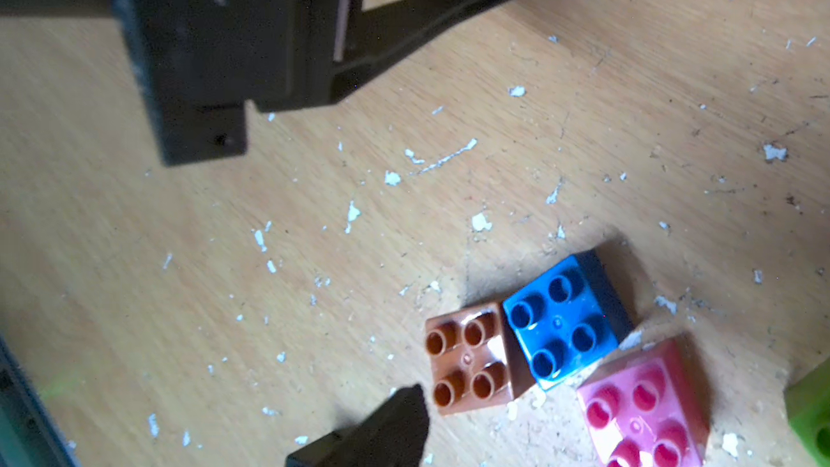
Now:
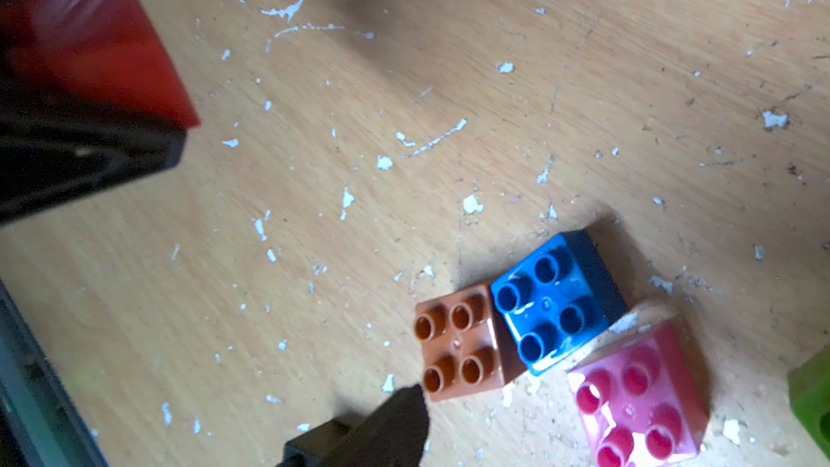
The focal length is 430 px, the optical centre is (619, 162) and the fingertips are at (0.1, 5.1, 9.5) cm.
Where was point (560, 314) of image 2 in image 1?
[572, 333]
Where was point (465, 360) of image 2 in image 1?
[476, 376]
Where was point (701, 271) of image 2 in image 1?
[703, 292]
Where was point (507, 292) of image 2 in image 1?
[521, 310]
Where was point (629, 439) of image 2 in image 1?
[636, 452]
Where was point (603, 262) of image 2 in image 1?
[609, 281]
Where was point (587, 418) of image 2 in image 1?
[595, 432]
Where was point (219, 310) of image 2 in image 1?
[214, 321]
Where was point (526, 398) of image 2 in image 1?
[531, 412]
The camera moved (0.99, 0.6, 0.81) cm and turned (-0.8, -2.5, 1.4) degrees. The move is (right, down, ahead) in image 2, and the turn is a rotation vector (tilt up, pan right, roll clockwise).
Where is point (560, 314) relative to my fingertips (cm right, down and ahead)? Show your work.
Same point in image 1: (572, 333)
Lens distortion: small
With the camera's turn undone = (572, 333) rotated by (0.8, 2.5, -1.4) degrees = (595, 326)
Parallax in x = 595 - 560 = 35 px
Pixels from centre = 595 - 619 = -24 px
Depth = (focal length * move right - pixels from centre * move ahead) / parallax = (430 * 0.99 - (-24) * 0.81) / 35 = (425.7 - (-19.44)) / 35 = 445.14 / 35 = 12.7 cm
Right of the camera ~ -1.8 cm
Down from the camera ~ 4.2 cm
From the fingertips = (right, down, depth) - fingertips = (-1.8, 4.2, 12.7) - (0.1, 5.1, 9.5) = (-1.9, -0.9, 3.2) cm
Between the fingers? no
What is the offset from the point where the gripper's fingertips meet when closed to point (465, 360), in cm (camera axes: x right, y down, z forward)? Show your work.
Same point in image 1: (476, 376)
Lens distortion: small
With the camera's turn undone = (476, 376) rotated by (0.8, 2.5, -1.4) degrees = (503, 369)
Parallax in x = 503 - 465 = 38 px
Pixels from centre = 503 - 619 = -116 px
Depth = (focal length * move right - pixels from centre * move ahead) / parallax = (430 * 0.99 - (-116) * 0.81) / 38 = (425.7 - (-93.96)) / 38 = 519.66 / 38 = 13.7 cm
Right of the camera ~ -4.9 cm
Down from the camera ~ 5.9 cm
From the fingertips = (right, down, depth) - fingertips = (-4.9, 5.9, 13.7) - (0.1, 5.1, 9.5) = (-5.0, 0.8, 4.2) cm
Between the fingers? no
